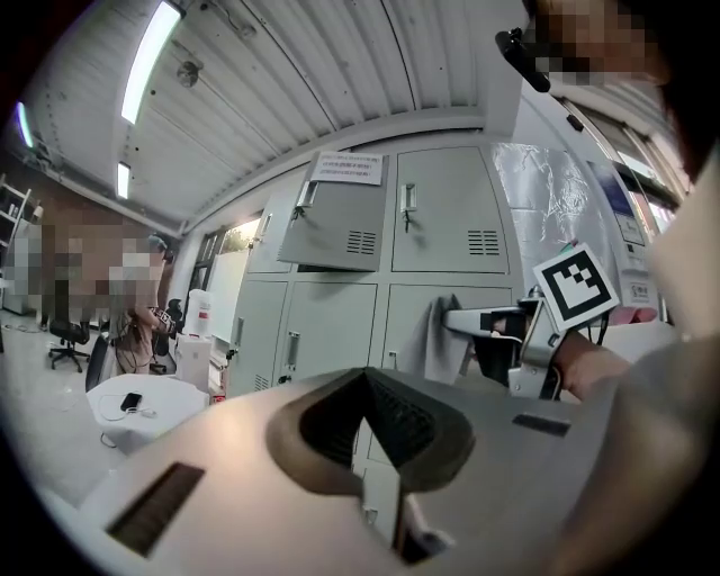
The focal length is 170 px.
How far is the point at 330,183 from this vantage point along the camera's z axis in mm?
464

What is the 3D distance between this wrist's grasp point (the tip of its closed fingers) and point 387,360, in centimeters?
26.1

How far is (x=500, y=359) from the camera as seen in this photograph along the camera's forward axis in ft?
0.52

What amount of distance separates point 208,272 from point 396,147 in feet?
11.36

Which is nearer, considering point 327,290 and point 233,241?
point 327,290

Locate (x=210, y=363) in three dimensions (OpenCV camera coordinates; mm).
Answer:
(-2372, 1209, 1996)

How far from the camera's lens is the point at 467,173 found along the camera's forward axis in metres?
0.38

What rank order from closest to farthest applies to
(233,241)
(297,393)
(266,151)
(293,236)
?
(297,393)
(293,236)
(266,151)
(233,241)

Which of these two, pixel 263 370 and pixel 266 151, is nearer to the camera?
pixel 263 370

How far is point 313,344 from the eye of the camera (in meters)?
0.42

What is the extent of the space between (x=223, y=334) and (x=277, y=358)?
2274 mm

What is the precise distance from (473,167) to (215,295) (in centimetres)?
327.8

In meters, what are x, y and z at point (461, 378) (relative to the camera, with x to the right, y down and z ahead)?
(0.194, 0.180, 0.280)

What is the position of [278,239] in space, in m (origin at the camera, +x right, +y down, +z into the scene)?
(-0.317, -0.182, 0.591)

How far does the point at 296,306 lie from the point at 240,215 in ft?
9.44

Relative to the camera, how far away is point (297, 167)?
5.081 feet

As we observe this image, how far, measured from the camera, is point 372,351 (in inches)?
14.20

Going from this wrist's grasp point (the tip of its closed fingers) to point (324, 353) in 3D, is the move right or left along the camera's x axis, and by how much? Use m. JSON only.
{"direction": "left", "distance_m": 0.102}

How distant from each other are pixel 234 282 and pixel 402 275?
2.52m

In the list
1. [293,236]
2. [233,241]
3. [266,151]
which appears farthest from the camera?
[233,241]

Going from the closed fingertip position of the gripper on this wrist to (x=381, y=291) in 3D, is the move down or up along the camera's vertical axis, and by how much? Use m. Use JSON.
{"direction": "up", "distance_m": 0.042}

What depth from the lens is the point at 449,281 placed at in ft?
1.11

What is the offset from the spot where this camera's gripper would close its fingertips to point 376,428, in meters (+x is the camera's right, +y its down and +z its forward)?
(0.001, 0.036, -0.021)

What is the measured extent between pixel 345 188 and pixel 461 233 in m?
0.34

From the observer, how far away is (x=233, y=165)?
5.238ft

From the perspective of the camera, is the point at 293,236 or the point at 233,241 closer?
the point at 293,236

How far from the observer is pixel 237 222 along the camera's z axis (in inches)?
98.44
